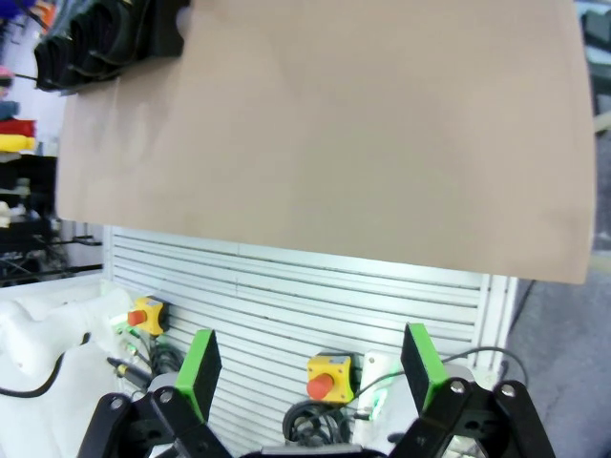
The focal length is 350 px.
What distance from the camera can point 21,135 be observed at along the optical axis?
55.48 inches

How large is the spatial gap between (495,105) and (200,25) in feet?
1.75

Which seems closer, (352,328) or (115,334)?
(352,328)

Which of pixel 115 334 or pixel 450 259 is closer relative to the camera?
pixel 450 259

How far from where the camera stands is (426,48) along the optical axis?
1.289 feet

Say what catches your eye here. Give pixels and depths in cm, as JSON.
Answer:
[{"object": "shoes", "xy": [96, 39], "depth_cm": 50.9}]

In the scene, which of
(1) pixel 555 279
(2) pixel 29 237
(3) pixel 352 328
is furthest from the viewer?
(2) pixel 29 237

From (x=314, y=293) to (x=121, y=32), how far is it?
612 mm

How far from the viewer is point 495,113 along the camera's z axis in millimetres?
365

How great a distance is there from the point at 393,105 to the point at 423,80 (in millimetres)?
53

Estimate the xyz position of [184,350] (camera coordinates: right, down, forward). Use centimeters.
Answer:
(-30.3, 28.9, 81.1)

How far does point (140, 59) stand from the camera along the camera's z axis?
0.55 meters

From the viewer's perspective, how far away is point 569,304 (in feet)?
3.33

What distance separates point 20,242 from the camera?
2.30 metres

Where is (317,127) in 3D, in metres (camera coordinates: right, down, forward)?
(0.018, -0.153, 0.470)

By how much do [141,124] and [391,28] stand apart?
1.678 ft

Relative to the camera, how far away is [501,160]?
1.209 ft

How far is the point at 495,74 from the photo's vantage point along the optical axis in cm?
35.8
